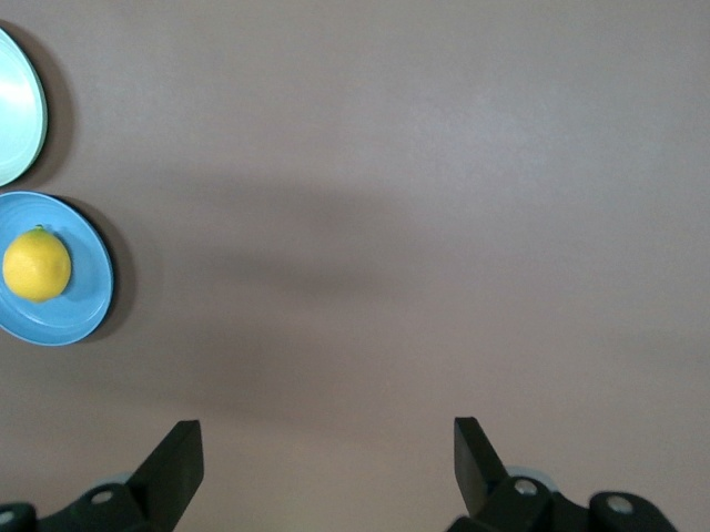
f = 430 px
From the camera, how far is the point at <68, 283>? ~55.0 cm
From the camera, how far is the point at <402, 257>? ~49.8 cm
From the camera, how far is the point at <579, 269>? ~47.6 cm
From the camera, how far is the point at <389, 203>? ~48.6 cm
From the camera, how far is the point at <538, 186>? ~46.1 cm
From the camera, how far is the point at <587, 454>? ~52.5 cm
